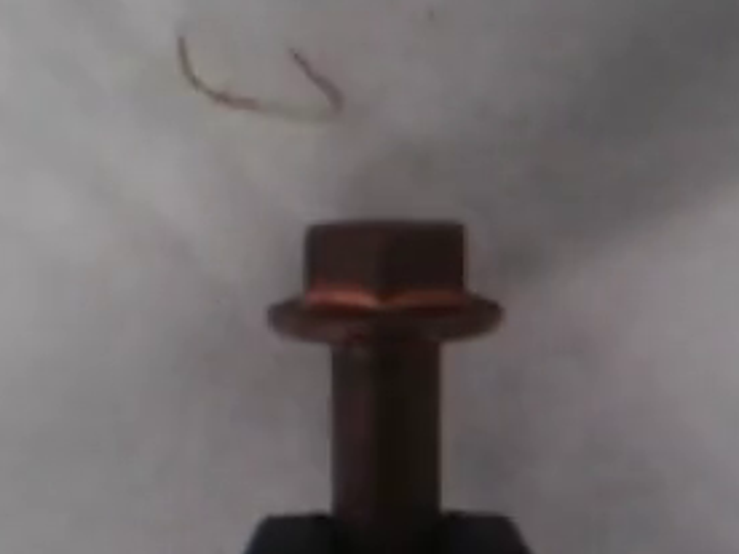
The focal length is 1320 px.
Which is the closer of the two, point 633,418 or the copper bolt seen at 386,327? the copper bolt seen at 386,327
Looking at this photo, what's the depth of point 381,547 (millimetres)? 109 millimetres
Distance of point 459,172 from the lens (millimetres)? 127 millimetres
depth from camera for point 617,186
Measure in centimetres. 13.0 centimetres
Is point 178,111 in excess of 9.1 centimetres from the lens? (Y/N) Y
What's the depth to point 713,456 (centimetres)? 14.3 centimetres
